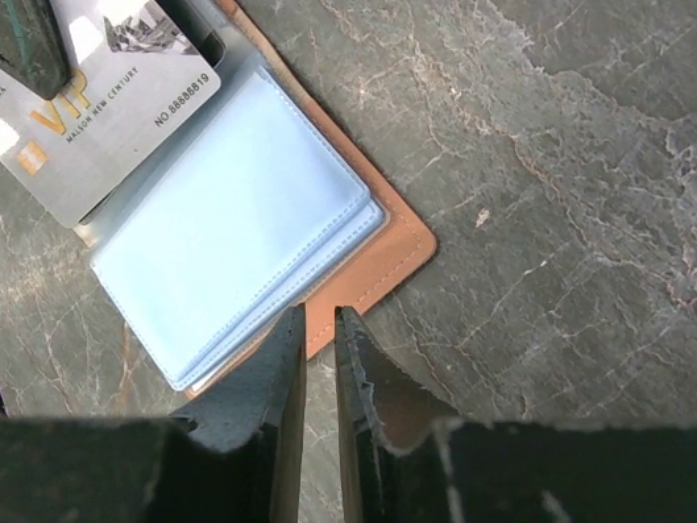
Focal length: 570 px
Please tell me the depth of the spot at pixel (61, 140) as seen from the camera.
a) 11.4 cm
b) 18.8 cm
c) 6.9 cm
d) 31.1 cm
b) 18.8 cm

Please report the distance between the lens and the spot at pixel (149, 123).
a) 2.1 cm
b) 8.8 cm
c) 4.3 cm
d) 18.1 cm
d) 18.1 cm

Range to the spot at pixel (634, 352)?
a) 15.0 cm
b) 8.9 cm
a) 15.0 cm

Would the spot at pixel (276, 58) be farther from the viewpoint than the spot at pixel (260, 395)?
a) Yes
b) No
a) Yes

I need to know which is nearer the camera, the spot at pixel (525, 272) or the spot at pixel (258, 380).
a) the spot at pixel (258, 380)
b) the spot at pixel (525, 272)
a) the spot at pixel (258, 380)

